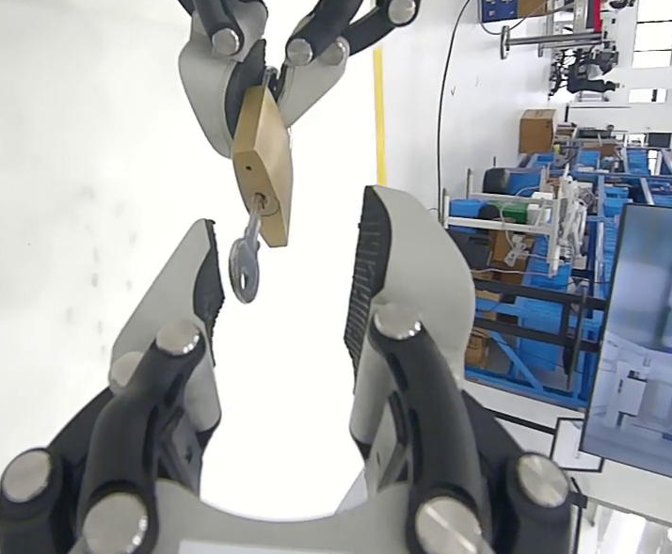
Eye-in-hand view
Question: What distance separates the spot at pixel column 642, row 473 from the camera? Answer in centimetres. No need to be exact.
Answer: 318 centimeters

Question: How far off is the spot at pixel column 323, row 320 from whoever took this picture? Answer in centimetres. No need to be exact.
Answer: 50 centimeters

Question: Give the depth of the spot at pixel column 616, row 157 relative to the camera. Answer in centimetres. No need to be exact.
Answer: 606 centimeters

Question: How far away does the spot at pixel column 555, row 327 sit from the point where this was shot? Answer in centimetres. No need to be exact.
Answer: 282 centimeters

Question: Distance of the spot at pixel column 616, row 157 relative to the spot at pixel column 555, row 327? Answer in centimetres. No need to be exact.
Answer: 441 centimeters

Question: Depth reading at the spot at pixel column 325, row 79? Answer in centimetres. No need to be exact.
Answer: 15 centimeters

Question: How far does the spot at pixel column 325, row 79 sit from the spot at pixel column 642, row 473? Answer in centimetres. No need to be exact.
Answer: 386 centimeters

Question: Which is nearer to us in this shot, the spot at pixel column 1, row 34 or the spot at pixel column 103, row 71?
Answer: The spot at pixel column 1, row 34

